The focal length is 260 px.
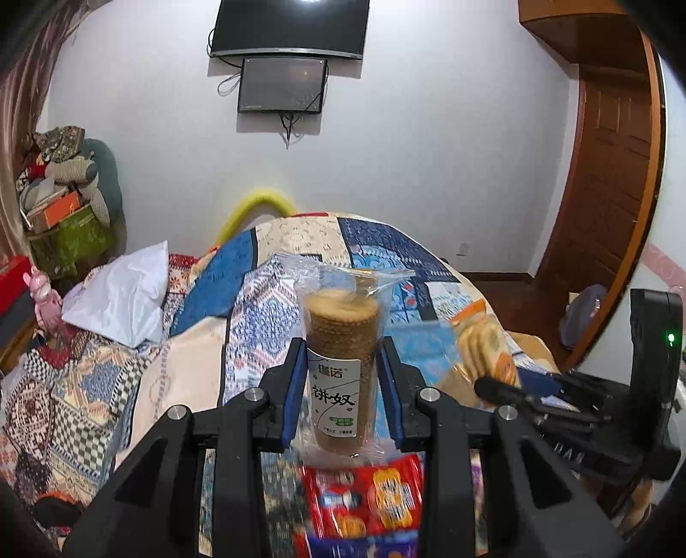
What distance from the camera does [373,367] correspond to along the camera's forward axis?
0.367 ft

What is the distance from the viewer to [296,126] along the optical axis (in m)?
1.11

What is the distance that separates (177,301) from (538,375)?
831mm

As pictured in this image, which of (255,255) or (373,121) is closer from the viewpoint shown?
(255,255)

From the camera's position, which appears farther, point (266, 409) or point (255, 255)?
point (255, 255)

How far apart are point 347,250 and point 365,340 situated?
46.3 centimetres

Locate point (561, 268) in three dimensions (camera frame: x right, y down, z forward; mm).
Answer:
(1696, -67, 1536)

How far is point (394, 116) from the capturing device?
1.15m

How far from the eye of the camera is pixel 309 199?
1.33 metres

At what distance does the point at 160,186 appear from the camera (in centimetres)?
110.4

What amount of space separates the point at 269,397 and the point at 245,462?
0.094 ft

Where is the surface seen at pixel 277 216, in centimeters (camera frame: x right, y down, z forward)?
(-34.6, -32.0, 132.0)

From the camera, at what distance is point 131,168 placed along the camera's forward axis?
39.37 inches

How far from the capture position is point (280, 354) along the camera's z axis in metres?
0.37

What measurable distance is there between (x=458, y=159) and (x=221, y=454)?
1.62 metres

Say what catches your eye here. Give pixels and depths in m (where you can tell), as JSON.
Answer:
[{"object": "red snack pack", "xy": [365, 498], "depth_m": 0.177}, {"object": "wooden door", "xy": [609, 180]}, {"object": "white pillow", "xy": [124, 296], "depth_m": 0.576}]

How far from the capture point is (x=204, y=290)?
51.2cm

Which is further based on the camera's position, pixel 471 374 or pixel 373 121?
pixel 373 121
